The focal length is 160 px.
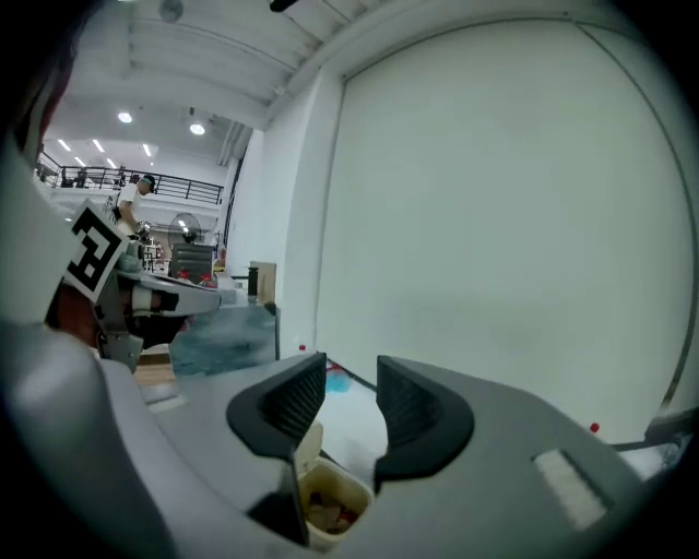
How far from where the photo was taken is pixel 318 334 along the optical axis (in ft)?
3.051

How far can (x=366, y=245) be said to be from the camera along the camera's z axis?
2.351 feet

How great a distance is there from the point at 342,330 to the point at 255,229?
1099 millimetres

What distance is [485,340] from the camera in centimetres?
39.9

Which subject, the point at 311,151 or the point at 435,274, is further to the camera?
the point at 311,151

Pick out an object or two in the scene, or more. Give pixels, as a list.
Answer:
- rubbish [329, 510]
- lid [311, 440]

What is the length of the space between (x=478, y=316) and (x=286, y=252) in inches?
33.19

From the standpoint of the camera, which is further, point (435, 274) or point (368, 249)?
point (368, 249)

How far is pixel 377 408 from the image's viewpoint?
0.642 metres

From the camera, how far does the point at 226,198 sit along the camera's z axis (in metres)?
5.029

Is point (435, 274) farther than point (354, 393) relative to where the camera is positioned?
No

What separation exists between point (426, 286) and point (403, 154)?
554mm

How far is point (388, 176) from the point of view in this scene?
641mm

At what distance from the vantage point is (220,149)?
4526 millimetres

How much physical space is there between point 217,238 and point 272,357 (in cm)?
526.7

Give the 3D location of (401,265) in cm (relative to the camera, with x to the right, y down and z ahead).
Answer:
(18.7, -4.1, 60.2)

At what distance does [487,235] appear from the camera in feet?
1.327

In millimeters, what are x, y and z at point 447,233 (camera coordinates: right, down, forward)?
(314, -143, 489)
